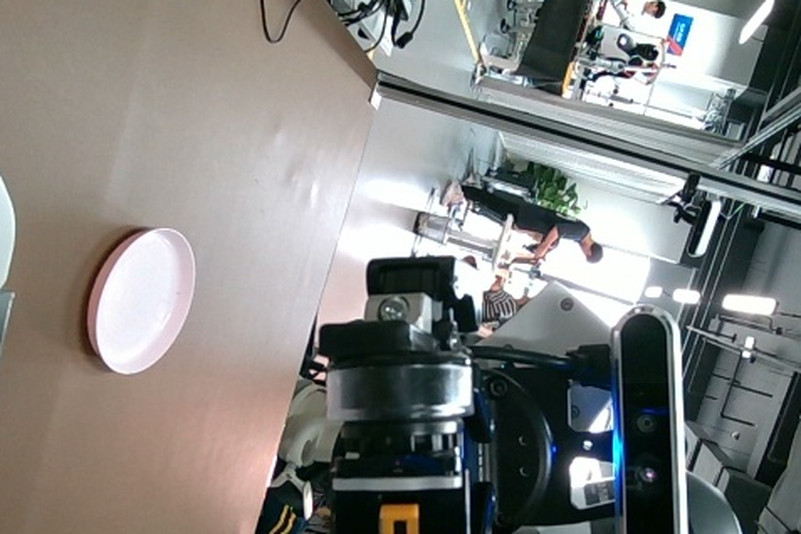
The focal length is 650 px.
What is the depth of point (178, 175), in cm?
81.3
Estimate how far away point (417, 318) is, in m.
0.164
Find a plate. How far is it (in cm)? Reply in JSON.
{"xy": [145, 284], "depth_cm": 79.3}
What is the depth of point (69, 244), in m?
0.662
